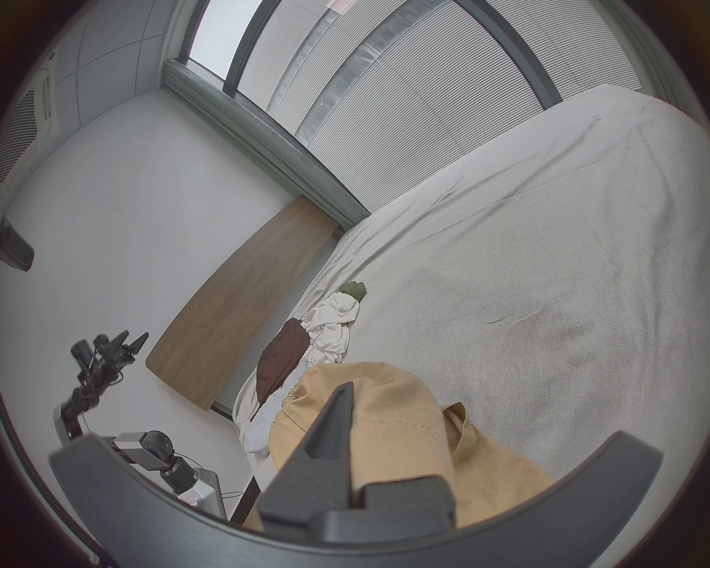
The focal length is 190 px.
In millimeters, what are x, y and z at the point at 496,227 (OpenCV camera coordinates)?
(287, -114, 323)

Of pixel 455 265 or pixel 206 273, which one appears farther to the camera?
pixel 206 273

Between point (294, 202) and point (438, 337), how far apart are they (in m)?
1.391

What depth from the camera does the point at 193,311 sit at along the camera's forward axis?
2.594 feet

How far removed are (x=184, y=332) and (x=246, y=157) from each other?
1364 millimetres

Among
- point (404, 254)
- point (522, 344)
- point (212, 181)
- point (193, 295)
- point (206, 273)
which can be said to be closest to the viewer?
point (522, 344)

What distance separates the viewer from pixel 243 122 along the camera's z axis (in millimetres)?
984

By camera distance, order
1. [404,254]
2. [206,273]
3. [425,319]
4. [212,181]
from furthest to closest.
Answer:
[212,181] > [206,273] > [404,254] > [425,319]

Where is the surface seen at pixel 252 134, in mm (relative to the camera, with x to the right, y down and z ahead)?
(-725, -1071, 1043)

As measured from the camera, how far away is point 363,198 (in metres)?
1.363

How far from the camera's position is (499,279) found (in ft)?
0.836

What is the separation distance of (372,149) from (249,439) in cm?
152.0

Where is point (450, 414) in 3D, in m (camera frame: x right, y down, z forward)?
(0.100, 0.135, 0.162)

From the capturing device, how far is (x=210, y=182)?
103.0cm

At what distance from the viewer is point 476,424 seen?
157 millimetres

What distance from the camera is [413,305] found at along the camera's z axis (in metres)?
0.380

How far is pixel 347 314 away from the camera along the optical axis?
1.728 feet

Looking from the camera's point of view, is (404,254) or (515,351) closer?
(515,351)

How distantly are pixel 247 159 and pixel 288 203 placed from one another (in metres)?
0.526

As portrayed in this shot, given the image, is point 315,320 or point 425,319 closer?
point 425,319

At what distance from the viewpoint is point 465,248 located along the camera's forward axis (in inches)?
14.29

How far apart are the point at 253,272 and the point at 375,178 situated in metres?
1.003

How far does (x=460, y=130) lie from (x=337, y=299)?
1.122 meters
